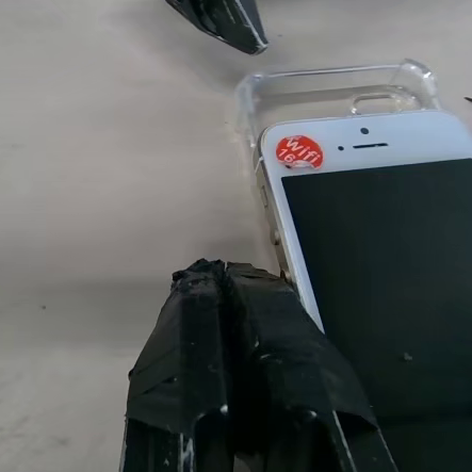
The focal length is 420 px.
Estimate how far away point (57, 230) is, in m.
0.10
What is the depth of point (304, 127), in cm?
10.4
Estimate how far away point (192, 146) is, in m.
0.11
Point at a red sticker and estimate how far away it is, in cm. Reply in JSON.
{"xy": [296, 151], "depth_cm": 10.1}
